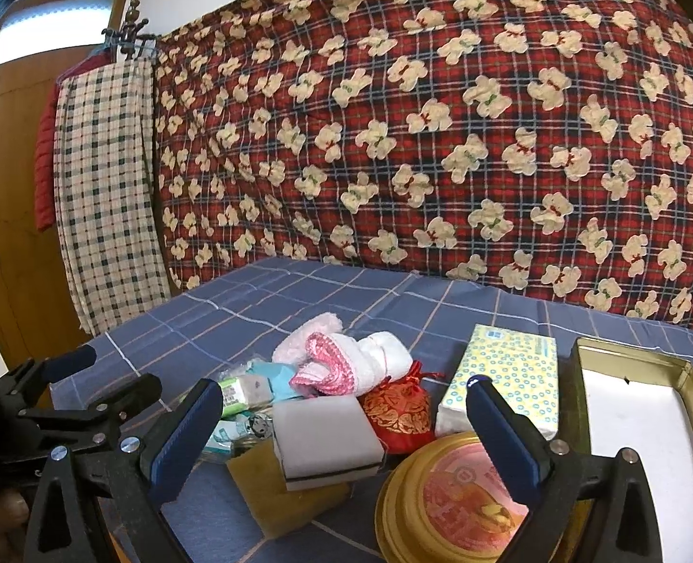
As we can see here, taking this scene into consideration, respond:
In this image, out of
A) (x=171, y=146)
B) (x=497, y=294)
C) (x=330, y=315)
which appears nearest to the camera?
(x=330, y=315)

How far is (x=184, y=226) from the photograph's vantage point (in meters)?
0.852

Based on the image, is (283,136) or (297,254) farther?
(297,254)

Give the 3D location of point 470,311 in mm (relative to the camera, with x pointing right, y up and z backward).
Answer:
(187, -44, -417)

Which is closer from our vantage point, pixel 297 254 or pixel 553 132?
pixel 553 132

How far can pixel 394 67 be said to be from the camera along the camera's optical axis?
413mm

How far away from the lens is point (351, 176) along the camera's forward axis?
1.732 ft

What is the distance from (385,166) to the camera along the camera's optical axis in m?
0.487

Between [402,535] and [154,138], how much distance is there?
115.6 cm

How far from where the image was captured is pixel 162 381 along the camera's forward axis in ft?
0.927

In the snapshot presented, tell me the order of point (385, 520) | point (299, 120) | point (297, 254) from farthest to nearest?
point (297, 254) → point (299, 120) → point (385, 520)

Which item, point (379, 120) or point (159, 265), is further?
point (159, 265)

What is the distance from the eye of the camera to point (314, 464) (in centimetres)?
13.8

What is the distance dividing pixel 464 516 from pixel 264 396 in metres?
0.173

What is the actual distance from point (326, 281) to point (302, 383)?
0.352 meters

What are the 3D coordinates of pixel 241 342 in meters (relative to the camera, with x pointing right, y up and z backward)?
(-0.137, -0.078, -0.365)

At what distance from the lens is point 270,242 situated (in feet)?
2.419

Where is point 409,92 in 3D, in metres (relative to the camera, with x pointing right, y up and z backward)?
(0.105, 0.316, -0.413)

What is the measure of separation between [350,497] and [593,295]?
0.514m

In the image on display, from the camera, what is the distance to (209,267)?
0.870m

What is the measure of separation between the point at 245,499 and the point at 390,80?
0.575 metres

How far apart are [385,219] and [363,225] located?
4.7cm

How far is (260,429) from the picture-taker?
187 millimetres
